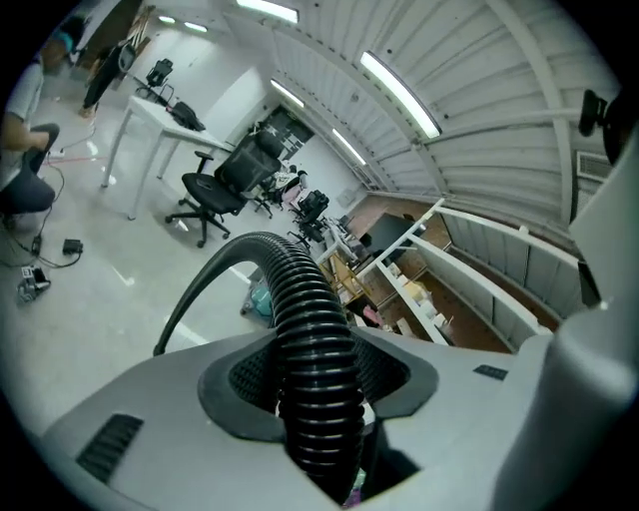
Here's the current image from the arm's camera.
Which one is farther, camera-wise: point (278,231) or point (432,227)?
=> point (278,231)
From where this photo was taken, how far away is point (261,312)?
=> 1.15 meters
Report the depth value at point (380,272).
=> 2.37 meters
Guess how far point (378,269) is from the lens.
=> 2.45 meters
